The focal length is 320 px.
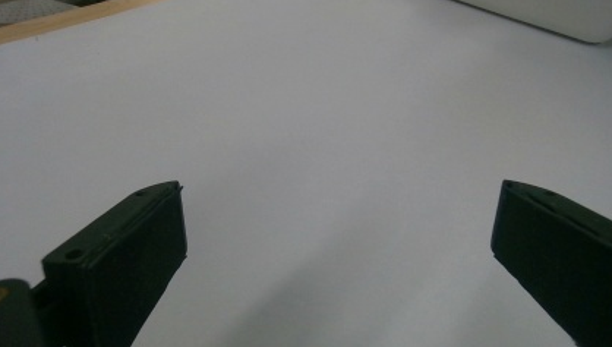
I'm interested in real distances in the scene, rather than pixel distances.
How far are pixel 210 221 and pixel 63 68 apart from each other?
212 mm

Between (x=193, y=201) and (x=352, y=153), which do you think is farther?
(x=352, y=153)

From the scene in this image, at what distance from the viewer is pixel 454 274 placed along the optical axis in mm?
157

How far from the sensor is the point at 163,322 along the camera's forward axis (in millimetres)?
138

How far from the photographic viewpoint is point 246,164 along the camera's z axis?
200mm

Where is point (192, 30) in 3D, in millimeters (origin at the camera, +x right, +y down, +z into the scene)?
(-113, -142, 313)

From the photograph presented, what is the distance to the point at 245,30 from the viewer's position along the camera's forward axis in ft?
1.031

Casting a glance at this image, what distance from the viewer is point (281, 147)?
21.1 centimetres

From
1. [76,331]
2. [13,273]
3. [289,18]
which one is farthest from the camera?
[289,18]

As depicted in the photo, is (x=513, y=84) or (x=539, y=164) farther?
(x=513, y=84)

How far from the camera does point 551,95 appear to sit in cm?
25.7

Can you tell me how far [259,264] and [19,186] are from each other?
0.496ft

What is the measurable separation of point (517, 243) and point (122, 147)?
0.218 m

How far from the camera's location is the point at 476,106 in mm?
246

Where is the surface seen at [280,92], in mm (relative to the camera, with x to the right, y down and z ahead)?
(-20, -63, 249)

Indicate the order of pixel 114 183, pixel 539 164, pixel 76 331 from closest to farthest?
pixel 76 331
pixel 114 183
pixel 539 164

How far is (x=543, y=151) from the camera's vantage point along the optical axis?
0.215 meters

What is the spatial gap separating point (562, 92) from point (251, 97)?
0.255 meters

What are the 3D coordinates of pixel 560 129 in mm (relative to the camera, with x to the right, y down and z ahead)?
(185, -32, 231)

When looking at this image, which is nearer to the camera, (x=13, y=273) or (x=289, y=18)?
(x=13, y=273)

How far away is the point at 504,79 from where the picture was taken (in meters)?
0.271

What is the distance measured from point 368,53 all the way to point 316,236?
196 millimetres

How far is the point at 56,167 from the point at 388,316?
0.209m
